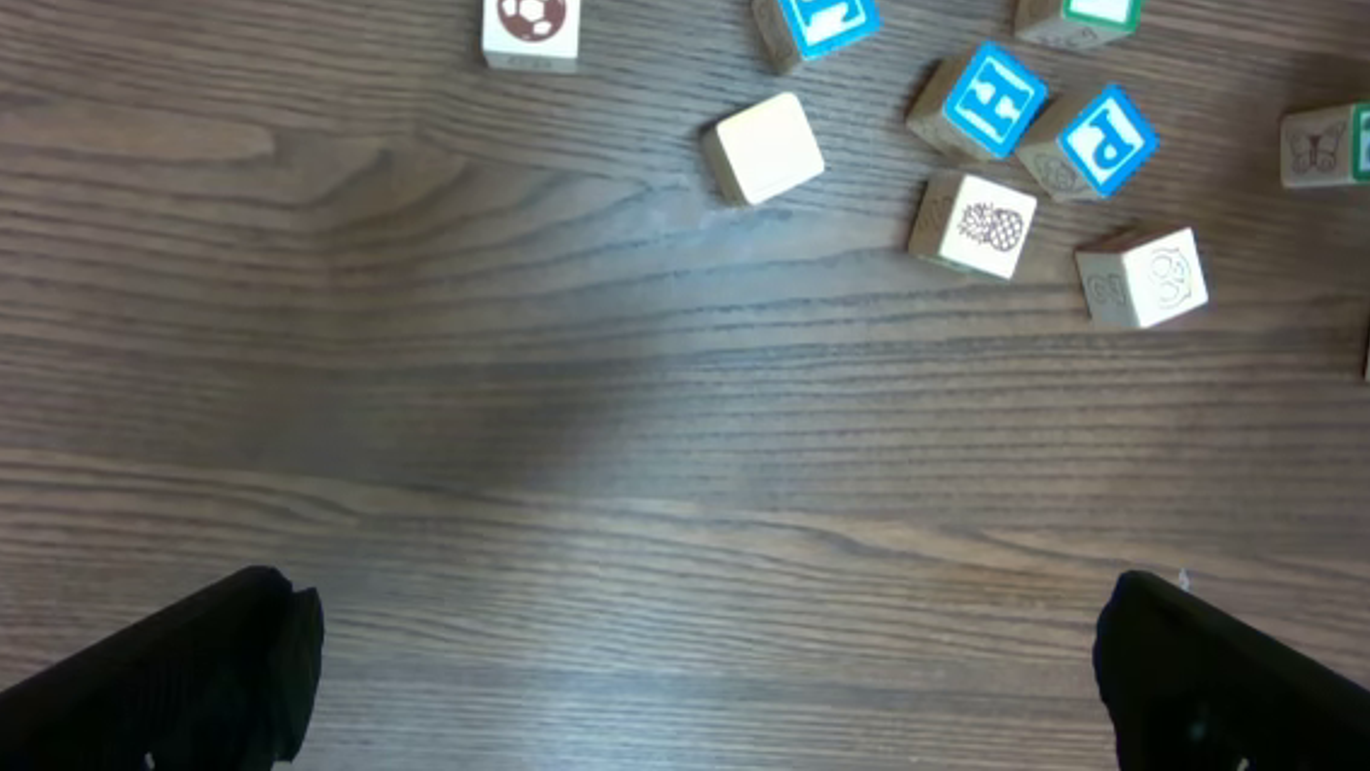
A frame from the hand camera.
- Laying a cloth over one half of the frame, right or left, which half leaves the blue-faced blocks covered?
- Right
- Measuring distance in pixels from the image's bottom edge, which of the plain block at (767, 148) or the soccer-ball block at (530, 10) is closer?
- The plain block
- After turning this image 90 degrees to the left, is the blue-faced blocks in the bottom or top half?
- Top
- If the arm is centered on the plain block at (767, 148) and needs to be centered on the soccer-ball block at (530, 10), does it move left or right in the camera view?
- Left
